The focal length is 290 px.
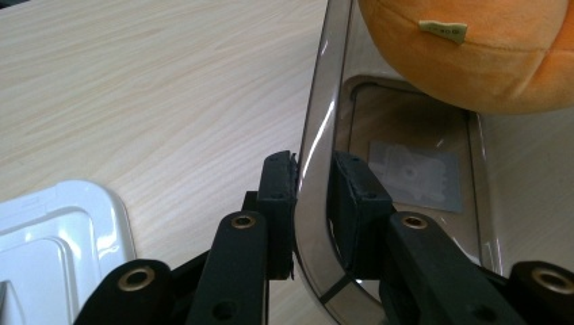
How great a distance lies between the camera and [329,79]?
8.8 centimetres

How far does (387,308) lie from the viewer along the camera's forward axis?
0.070 m

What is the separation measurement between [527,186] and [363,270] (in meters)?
0.228

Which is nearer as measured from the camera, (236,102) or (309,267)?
(309,267)

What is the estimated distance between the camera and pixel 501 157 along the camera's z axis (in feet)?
0.792

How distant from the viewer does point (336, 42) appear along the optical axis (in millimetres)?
94

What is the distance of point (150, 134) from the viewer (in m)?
0.245

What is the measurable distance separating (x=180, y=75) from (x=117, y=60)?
67 mm

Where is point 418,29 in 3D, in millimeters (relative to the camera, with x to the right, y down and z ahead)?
(56, -57, 124)

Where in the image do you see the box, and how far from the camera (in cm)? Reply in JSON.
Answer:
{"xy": [54, 229], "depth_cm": 20.2}

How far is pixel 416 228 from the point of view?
2.72 inches

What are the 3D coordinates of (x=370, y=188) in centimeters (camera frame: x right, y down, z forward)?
(2.3, 0.7, 8.1)

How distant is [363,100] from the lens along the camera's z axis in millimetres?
265

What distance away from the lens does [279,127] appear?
250 mm

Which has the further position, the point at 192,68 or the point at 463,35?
the point at 192,68

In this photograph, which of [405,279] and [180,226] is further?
[180,226]

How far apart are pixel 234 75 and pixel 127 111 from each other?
99 mm
